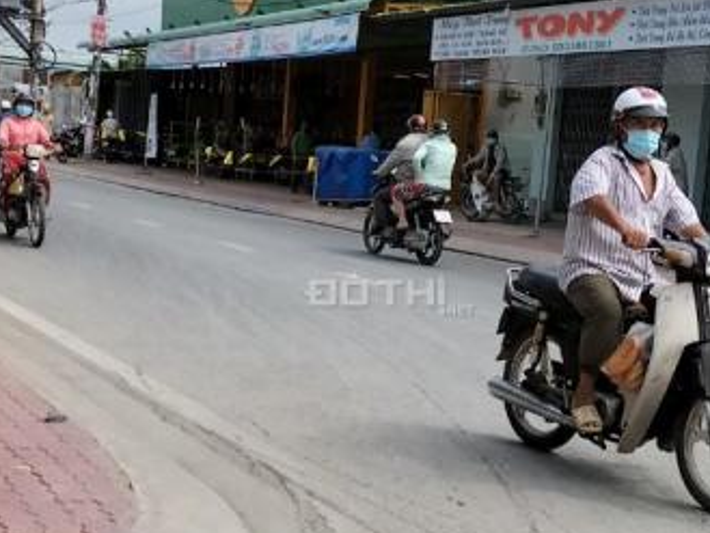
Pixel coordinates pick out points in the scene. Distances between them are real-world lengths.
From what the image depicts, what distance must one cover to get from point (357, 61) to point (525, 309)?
28.3 metres

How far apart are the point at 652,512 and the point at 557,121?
2026cm

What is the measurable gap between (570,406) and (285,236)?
13151 mm

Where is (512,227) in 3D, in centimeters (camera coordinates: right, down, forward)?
(294, -72, 2399)

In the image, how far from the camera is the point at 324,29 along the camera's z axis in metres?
28.7

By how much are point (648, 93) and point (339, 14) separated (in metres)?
22.6

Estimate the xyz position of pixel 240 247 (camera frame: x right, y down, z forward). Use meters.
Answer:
(-1.46, -0.25, 16.55)

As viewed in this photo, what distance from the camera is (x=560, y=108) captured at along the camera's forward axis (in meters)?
25.3

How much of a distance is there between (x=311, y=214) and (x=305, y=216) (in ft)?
1.64

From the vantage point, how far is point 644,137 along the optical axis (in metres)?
5.87

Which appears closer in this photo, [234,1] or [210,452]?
[210,452]

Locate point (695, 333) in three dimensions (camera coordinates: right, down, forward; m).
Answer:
(1.49, 0.29, 5.59)

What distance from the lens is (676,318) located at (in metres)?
5.60

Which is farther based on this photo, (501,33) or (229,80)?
(229,80)

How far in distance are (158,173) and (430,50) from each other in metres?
15.2

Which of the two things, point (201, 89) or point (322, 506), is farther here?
point (201, 89)

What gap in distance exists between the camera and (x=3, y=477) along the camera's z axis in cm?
531

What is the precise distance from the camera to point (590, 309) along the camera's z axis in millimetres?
5848

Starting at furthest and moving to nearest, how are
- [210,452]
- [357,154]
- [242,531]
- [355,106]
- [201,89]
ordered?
[201,89]
[355,106]
[357,154]
[210,452]
[242,531]

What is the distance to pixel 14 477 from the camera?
532cm

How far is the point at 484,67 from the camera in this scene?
25095 millimetres

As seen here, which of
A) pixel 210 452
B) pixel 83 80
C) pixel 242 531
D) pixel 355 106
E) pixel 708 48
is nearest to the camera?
pixel 242 531

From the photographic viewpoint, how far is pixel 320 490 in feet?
19.0
